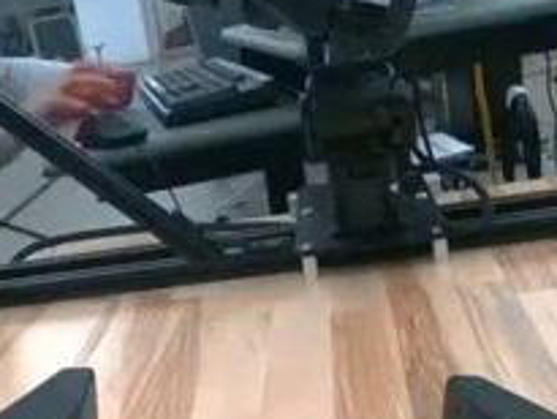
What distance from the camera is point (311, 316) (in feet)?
2.151

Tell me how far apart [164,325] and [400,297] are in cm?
18.1

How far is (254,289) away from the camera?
730 millimetres

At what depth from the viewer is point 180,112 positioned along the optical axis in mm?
1154

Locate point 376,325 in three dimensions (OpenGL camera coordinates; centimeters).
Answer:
(6.7, -8.1, -62.9)

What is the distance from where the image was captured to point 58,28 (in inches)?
184.81

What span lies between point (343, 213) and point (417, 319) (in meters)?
0.156

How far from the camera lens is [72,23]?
185.35 inches

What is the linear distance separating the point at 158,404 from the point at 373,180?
0.931 ft

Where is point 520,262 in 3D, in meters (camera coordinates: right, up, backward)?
(0.184, -0.042, -0.702)

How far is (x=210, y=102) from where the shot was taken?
1165mm

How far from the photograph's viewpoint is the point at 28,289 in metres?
0.775

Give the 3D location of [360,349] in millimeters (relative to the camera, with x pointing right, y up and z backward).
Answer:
(53, -93, -593)

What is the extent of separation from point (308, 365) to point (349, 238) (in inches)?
7.57

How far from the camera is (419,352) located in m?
0.577

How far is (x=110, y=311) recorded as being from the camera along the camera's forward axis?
72.7cm
